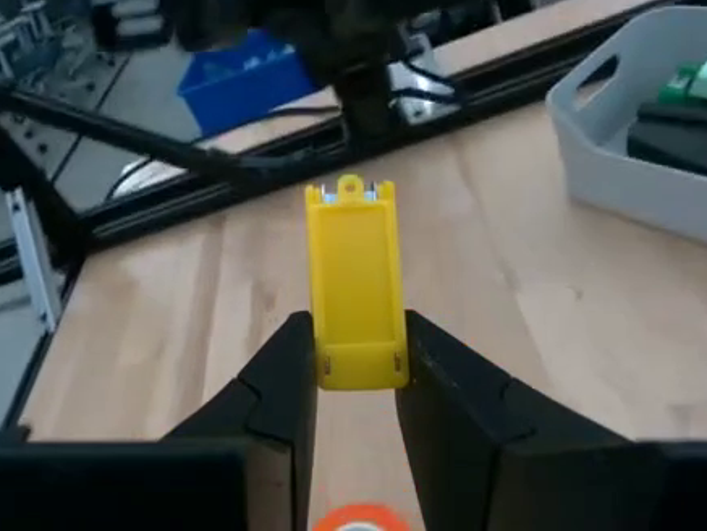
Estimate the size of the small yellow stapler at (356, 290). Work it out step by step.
Physical span ≈ 3.9 cm
Edges: (348, 175), (363, 389)
Apparent span = √((363 - 348)² + (389 - 175)²) = 215 px
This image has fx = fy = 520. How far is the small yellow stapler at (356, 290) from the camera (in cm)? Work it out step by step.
Distance from the camera = focal length · physical span / apparent span = 520 · 3.9 / 215 = 9.4 cm
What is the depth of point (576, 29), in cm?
51.1
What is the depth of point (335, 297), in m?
0.093
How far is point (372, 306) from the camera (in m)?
0.093
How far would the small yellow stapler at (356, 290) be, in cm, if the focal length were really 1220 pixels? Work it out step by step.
Distance from the camera = focal length · physical span / apparent span = 1220 · 3.9 / 215 = 22.1 cm
